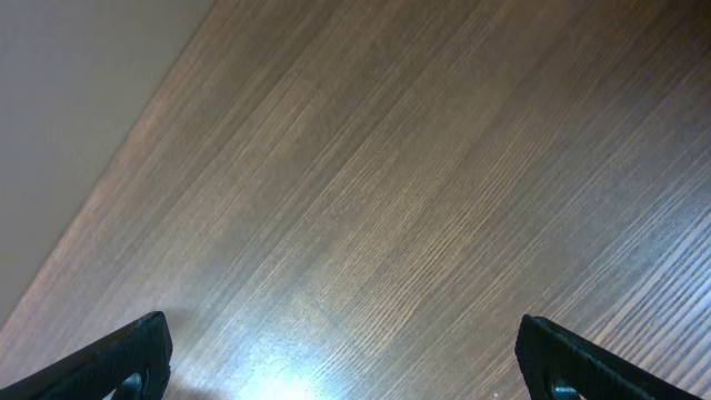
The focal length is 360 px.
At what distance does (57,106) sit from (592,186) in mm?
501

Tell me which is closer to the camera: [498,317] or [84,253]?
[498,317]

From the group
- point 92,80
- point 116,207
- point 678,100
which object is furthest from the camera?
point 116,207

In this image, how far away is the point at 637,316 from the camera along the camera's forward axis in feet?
0.918

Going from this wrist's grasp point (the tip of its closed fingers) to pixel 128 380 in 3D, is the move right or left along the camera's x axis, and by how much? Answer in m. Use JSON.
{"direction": "left", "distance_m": 0.049}

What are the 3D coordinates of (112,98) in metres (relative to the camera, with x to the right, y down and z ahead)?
(-0.264, -0.110, 0.393)

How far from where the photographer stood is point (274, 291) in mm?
364

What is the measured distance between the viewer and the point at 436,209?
32.9 centimetres

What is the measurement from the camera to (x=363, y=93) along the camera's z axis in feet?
1.178

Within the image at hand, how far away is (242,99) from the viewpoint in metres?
0.397

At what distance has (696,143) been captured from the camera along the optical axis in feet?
0.921

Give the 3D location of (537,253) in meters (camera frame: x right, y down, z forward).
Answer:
(0.156, 0.047, 0.303)

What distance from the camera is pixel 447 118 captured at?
0.334m

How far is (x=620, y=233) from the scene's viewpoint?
28.8 cm

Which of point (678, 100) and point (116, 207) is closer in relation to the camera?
point (678, 100)

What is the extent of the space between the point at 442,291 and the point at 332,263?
0.106 meters

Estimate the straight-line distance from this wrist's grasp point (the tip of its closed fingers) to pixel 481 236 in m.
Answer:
0.249

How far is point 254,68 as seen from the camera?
397 millimetres

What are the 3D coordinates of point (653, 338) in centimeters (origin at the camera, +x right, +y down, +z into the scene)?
(23.3, 10.8, 27.6)

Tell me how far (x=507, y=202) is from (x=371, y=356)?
0.185 m

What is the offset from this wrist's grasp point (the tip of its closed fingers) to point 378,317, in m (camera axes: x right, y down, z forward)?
(0.024, 0.075, 0.239)

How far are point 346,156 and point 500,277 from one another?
0.179 m

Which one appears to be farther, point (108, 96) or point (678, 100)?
point (108, 96)

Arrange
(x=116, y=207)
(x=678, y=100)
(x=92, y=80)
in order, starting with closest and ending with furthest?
(x=678, y=100)
(x=92, y=80)
(x=116, y=207)

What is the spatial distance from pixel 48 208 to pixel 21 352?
0.641ft

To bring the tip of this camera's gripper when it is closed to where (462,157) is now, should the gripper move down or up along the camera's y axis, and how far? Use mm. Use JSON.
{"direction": "up", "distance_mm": 72}

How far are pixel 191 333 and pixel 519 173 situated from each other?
36.7cm
